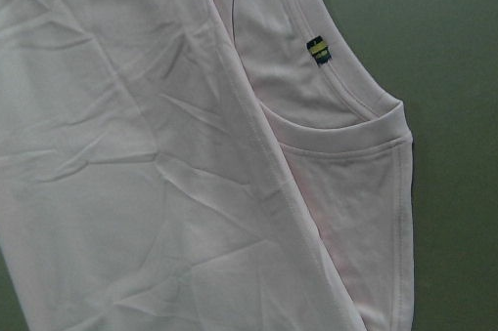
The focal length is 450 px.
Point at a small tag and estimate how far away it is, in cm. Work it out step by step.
Pixel: (319, 49)
Edges: (313, 39), (326, 61)
Span in the image = √((326 - 313)² + (61 - 39)²) = 26 px
Real span ≈ 1.8 cm
Depth = focal length × real span / span in the image = 450 × 1.8 / 26 = 31.2 cm
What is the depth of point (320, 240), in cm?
30.0
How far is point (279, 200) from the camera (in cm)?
30.9
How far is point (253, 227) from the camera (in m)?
0.32
